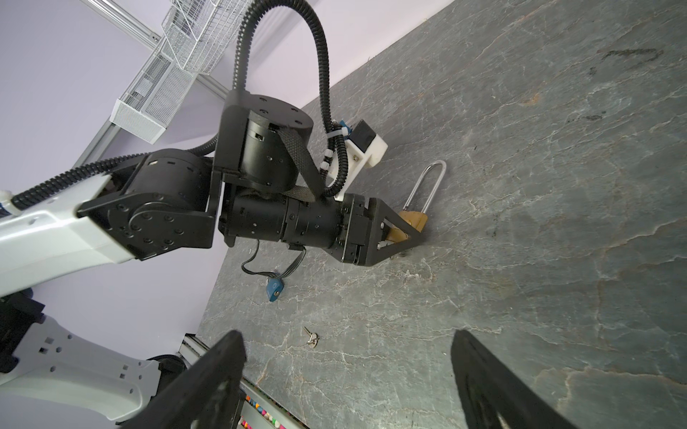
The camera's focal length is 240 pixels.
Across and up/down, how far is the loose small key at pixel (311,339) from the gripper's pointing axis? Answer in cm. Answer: 5.3 cm to the left / 25.3 cm down
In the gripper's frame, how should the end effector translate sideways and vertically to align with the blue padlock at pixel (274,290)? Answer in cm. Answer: 14.0 cm to the left / 26.4 cm down
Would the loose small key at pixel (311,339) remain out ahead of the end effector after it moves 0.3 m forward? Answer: No
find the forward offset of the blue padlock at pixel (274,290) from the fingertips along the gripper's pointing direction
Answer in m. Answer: About 0.293 m
